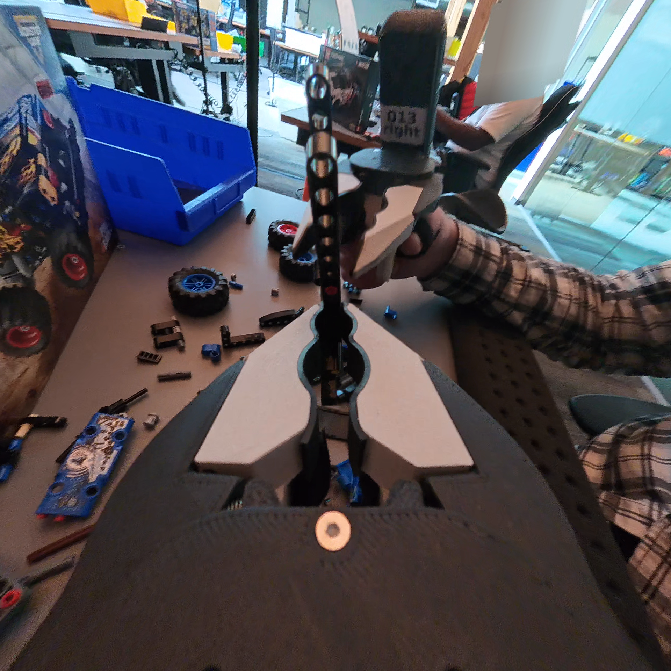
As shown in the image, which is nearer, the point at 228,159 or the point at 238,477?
the point at 238,477

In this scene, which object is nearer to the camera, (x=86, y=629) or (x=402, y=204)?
(x=86, y=629)

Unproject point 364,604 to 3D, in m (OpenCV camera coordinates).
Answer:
(0.004, 0.039, 0.041)

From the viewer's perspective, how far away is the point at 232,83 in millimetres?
3432

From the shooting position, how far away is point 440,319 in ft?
1.203

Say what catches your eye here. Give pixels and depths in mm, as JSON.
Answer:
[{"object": "black holed beam", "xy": [324, 203], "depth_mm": 89}, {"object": "table", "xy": [109, 319], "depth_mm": 259}]

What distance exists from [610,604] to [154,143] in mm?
715

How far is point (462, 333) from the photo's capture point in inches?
13.02

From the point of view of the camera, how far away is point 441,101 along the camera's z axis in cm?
206.9

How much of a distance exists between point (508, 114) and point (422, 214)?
160.1 cm

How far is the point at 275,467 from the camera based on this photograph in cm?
6.6

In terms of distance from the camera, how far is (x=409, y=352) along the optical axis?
99 mm

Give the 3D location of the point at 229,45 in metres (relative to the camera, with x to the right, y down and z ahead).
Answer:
(-0.985, -2.696, 2.615)

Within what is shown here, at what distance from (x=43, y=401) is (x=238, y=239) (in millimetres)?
277

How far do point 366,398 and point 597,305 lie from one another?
0.369 m

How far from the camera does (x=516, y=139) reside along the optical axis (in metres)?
1.469

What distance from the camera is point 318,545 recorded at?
0.048 meters

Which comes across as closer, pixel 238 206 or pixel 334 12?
pixel 238 206
